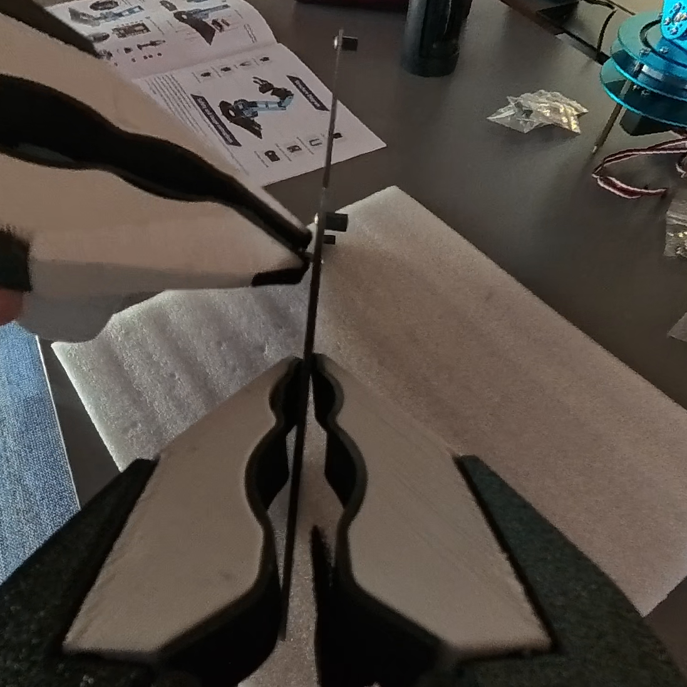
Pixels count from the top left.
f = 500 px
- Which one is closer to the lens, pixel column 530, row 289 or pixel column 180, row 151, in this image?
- Pixel column 180, row 151.
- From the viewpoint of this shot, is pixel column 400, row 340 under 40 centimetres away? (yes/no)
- Yes.
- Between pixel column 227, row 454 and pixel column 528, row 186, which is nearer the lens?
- Pixel column 227, row 454.
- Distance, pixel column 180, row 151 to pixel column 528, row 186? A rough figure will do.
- About 37 centimetres.
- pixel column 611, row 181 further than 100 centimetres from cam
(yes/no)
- No.
